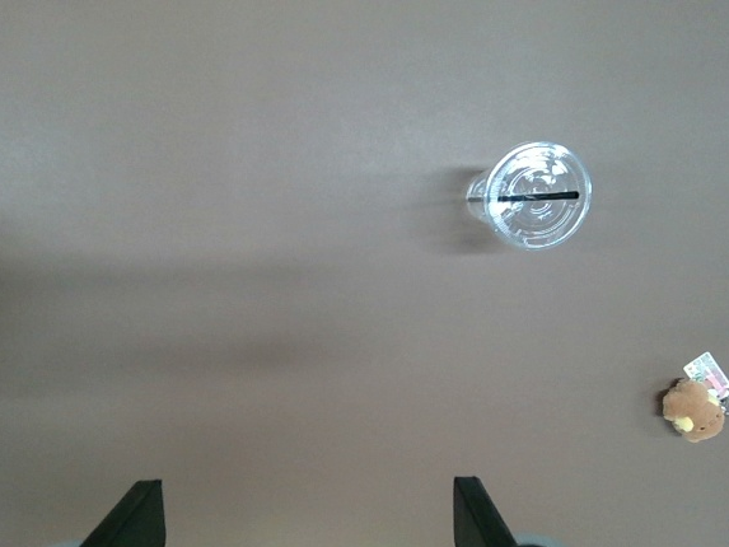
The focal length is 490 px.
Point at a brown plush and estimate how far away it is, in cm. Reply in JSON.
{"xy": [692, 410], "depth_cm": 62.0}
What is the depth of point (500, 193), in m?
0.49
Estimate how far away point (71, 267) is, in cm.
60.9
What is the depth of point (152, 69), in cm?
55.7
